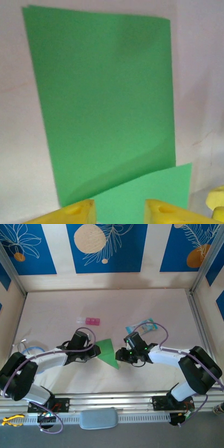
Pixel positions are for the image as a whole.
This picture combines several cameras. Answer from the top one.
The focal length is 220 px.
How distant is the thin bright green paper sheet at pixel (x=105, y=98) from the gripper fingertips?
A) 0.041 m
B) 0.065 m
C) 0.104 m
B) 0.065 m
